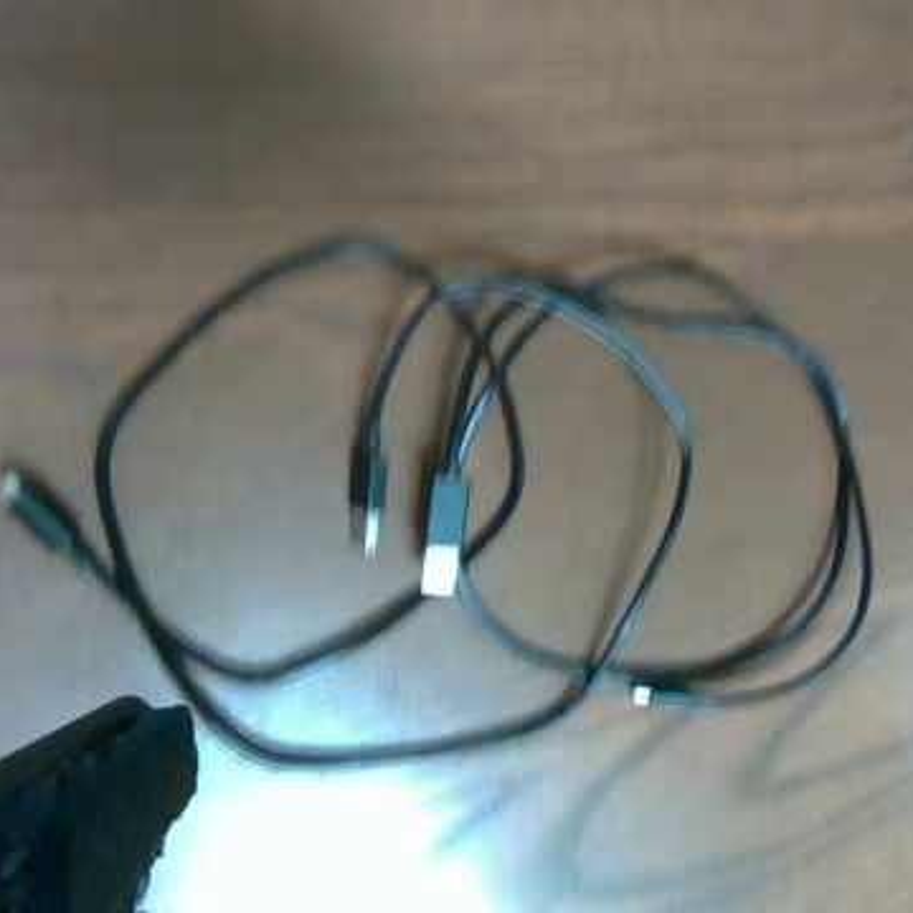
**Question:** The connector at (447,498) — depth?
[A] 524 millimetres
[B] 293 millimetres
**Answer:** [B] 293 millimetres

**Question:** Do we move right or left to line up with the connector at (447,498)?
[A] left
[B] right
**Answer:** [A] left

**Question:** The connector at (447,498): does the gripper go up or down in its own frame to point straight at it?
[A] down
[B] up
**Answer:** [A] down

